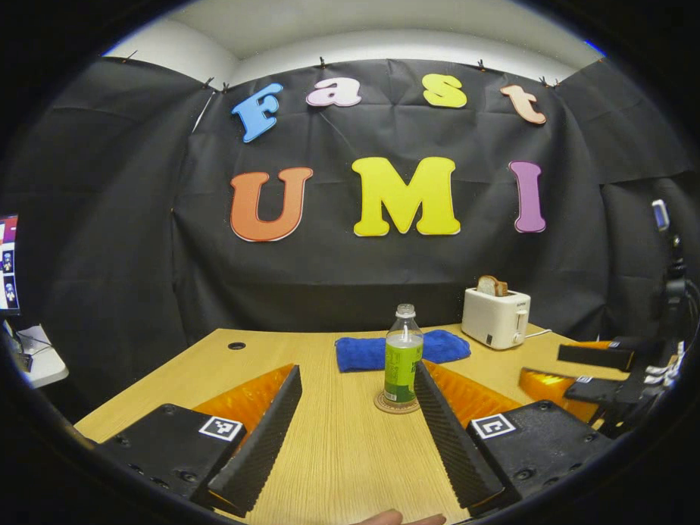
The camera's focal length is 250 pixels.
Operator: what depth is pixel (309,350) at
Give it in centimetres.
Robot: About 57.3 cm.
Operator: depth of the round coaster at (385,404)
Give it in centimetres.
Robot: About 32.5 cm.
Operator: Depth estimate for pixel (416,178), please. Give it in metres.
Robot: About 0.670 m.
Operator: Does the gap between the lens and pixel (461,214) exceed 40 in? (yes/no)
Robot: No.
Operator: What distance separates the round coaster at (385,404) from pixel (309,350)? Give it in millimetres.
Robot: About 296 mm.
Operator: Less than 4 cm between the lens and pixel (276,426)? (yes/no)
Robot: No.
